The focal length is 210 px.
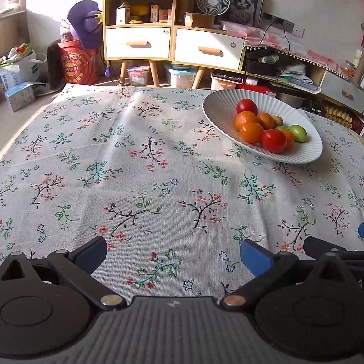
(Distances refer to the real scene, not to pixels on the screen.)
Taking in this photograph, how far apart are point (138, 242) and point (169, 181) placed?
0.085 meters

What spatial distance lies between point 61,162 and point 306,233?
32.9cm

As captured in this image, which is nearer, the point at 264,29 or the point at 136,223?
the point at 136,223

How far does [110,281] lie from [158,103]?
0.311 metres

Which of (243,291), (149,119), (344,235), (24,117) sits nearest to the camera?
(243,291)

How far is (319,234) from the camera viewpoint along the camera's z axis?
212 millimetres

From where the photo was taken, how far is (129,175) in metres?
0.251

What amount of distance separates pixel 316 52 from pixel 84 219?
143.1cm

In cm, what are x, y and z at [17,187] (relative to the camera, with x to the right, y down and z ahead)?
(-22.0, 0.5, 21.6)

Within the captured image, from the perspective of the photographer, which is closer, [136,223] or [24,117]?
[136,223]

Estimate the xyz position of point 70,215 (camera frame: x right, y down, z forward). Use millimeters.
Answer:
(-122, 36, 204)

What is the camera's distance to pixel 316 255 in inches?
5.68

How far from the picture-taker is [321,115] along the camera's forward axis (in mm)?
1137

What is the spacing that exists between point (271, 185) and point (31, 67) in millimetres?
1590

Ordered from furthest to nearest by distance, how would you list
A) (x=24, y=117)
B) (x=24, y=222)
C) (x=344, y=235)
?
(x=24, y=117) → (x=344, y=235) → (x=24, y=222)

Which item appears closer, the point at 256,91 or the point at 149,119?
the point at 149,119

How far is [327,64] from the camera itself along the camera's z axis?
0.877 metres

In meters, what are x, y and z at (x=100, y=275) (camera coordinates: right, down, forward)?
(-0.074, 0.085, 0.167)

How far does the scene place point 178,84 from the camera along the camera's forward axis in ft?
3.782

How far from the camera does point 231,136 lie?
252 mm

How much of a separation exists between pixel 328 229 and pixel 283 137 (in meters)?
0.138

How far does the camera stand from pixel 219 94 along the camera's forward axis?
0.348 metres

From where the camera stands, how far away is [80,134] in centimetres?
29.3
